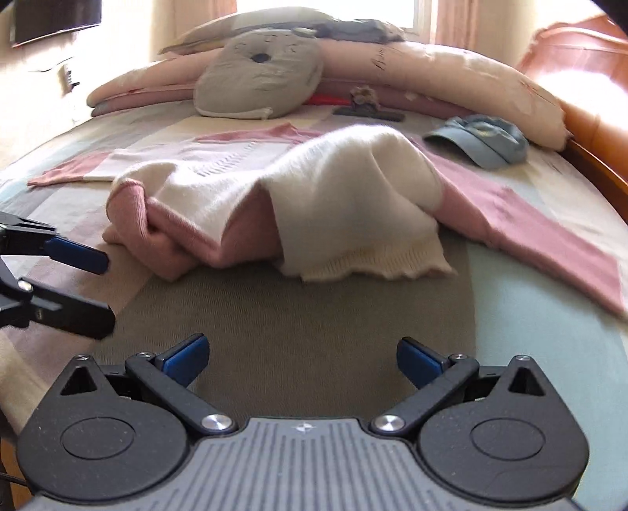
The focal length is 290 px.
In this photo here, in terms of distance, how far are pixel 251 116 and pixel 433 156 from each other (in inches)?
15.35

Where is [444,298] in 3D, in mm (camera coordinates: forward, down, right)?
(193, 20, 101)

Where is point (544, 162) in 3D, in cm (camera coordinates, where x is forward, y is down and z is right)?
(47.7, -25.2, 56.5)

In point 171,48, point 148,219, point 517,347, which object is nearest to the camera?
point 517,347

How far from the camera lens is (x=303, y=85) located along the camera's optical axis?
1.849ft

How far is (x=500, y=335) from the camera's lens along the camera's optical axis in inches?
6.49

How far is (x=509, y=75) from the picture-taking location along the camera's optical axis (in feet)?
1.74

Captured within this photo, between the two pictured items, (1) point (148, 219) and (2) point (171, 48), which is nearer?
(1) point (148, 219)

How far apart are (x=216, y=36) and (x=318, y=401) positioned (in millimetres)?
1105

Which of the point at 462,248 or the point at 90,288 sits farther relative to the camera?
the point at 462,248

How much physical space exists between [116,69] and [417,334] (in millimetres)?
2419

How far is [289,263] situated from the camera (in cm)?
18.6

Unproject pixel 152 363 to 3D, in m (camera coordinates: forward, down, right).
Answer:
(0.087, 0.032, -0.051)

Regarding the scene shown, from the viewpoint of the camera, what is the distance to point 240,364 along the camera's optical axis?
159 millimetres

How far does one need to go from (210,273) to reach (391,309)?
0.435ft

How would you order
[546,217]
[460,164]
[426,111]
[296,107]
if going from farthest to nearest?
[426,111] > [296,107] > [460,164] > [546,217]

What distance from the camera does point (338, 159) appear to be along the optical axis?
13.6 cm

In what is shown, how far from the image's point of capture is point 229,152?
0.39 meters

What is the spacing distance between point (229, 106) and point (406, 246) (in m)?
0.56

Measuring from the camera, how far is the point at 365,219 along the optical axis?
15.9cm

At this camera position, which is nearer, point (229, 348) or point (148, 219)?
point (229, 348)

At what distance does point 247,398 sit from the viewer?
0.14m

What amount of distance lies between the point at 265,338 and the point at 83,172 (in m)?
0.50
